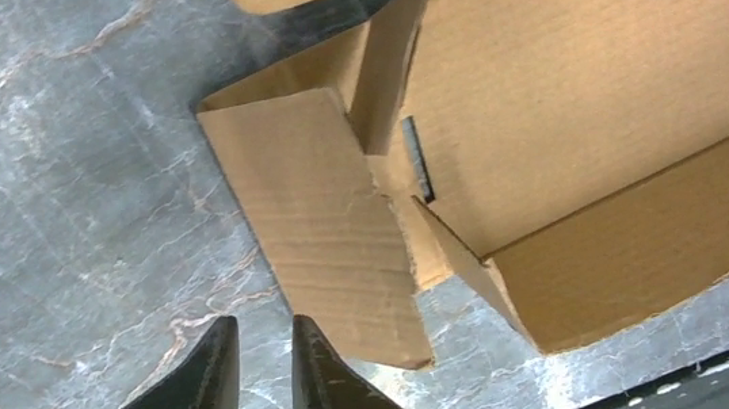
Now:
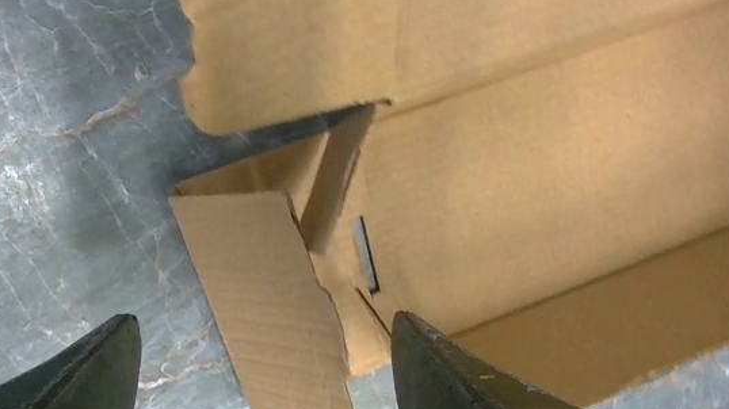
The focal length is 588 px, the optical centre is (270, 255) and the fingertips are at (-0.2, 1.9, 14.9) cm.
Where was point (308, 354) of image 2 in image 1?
[368, 271]
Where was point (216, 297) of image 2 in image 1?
[259, 220]
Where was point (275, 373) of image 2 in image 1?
[331, 296]
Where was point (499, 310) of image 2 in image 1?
[566, 209]
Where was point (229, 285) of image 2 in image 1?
[274, 205]
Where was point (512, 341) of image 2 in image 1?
[584, 241]
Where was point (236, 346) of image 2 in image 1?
[286, 271]
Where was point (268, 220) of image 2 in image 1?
[315, 123]
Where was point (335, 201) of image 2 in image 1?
[393, 90]
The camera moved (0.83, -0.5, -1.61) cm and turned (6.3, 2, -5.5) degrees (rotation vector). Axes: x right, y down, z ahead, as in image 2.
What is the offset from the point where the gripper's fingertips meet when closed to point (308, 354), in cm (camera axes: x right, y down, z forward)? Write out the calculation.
Same point in image 1: (368, 271)
Lens distortion: small
Without the rotation = (368, 271) rotated by (-6.3, -2, 5.5) degrees = (343, 344)
Shift in x = 343 - 308 = 35 px
Pixels from centre = 343 - 270 = 73 px
Depth = (focal length × move right - pixels from centre × move ahead) / shift = (588 × 0.83 - 73 × (-1.61)) / 35 = (488.04 - (-117.53)) / 35 = 605.57 / 35 = 17.3 cm
Right of the camera = (x - centre x) × depth / focal length = (308 - 270) × 17.3 / 588 = 1.1 cm
Down from the camera = (y - centre y) × depth / focal length = (354 - 255) × 17.3 / 588 = 2.9 cm
Offset = (right, down, depth) - fingertips = (1.1, 2.9, 17.3) - (-0.2, 1.9, 14.9) = (1.3, 1.0, 2.4) cm
Would closing now pinch that exact spot? no
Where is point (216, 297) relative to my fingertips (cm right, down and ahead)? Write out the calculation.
Same point in image 1: (259, 220)
Lens distortion: small
Without the rotation = (259, 220) rotated by (-6.3, -2, 5.5) degrees = (239, 283)
Shift in x = 239 - 216 = 23 px
Pixels from centre = 239 - 270 = -31 px
Depth = (focal length × move right - pixels from centre × move ahead) / shift = (588 × 0.83 - (-31) × (-1.61)) / 23 = (488.04 - 49.91) / 23 = 438.13 / 23 = 19.0 cm
Right of the camera = (x - centre x) × depth / focal length = (216 - 270) × 19.0 / 588 = -1.7 cm
Down from the camera = (y - centre y) × depth / focal length = (297 - 255) × 19.0 / 588 = 1.4 cm
Offset = (right, down, depth) - fingertips = (-1.7, 1.4, 19.0) - (-0.2, 1.9, 14.9) = (-1.5, -0.5, 4.1) cm
Would closing now pinch that exact spot? no
